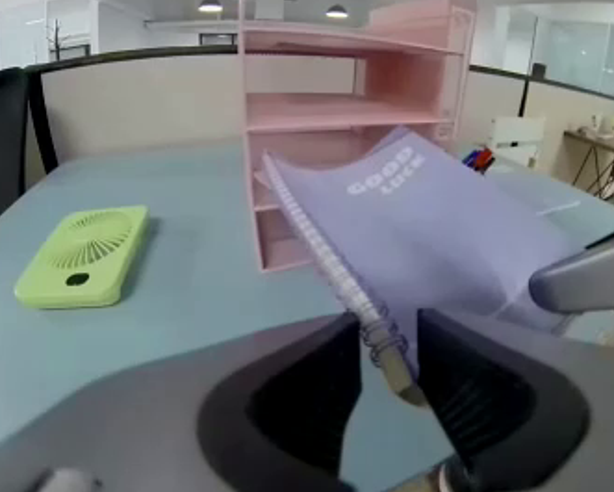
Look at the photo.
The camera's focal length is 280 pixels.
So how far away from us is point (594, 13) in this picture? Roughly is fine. 174cm
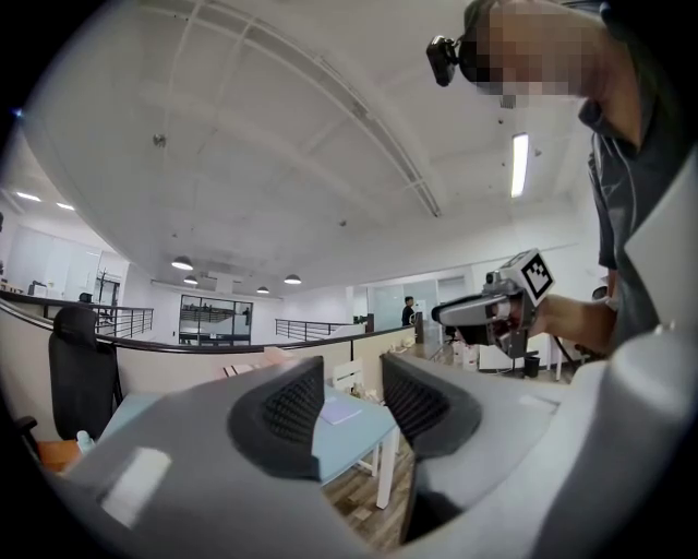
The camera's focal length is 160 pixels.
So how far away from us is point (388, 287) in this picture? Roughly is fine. 561cm
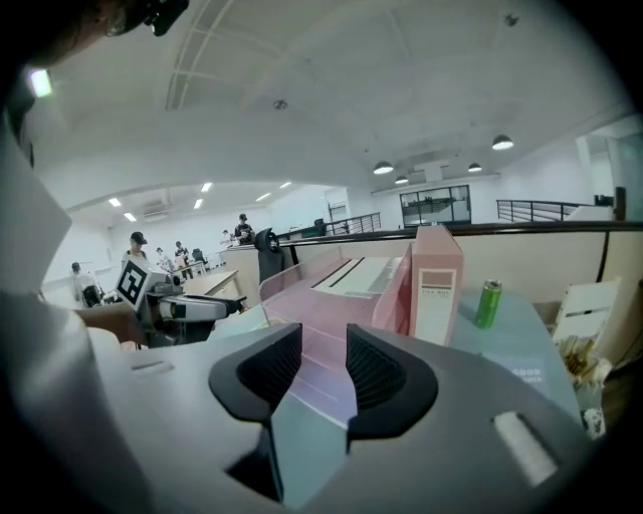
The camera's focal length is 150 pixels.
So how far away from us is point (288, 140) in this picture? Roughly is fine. 285cm
